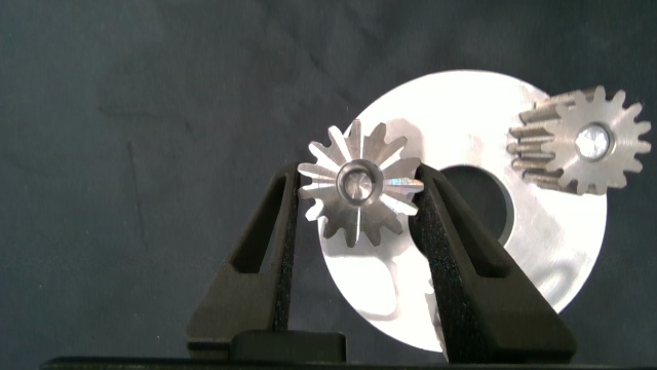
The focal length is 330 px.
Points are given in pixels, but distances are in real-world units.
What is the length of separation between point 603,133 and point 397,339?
0.417 feet

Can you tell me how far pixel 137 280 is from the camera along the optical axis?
0.572 ft

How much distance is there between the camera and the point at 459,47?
158 millimetres

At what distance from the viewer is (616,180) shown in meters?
0.132

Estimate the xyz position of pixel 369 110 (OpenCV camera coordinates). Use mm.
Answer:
(19, -34, 154)

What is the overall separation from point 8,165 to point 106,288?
0.080 metres

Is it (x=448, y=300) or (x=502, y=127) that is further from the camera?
(x=502, y=127)

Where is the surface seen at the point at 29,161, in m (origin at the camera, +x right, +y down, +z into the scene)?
(-0.154, -0.012, 0.170)

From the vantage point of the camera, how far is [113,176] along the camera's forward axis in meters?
0.169

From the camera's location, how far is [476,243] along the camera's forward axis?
0.089 meters

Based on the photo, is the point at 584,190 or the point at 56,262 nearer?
the point at 584,190

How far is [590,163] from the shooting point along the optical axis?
13.0cm

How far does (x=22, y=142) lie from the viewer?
16.9 cm

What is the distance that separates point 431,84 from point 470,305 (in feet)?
0.360

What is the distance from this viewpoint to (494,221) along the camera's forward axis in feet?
0.535

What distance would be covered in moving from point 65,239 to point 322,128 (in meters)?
0.147

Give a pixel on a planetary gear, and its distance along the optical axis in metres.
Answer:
(358, 192), 0.110 metres

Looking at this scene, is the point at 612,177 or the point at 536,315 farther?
the point at 612,177
